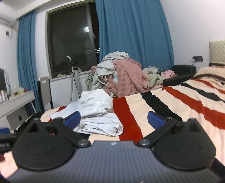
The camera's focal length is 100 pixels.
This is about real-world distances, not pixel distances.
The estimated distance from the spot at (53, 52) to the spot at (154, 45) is 195 cm.
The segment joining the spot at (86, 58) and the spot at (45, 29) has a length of 110 cm.
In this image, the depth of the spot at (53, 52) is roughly 170 cm.
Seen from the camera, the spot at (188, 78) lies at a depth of 112 cm.
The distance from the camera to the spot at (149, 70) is 161 cm.
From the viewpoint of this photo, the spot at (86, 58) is 183 cm away.
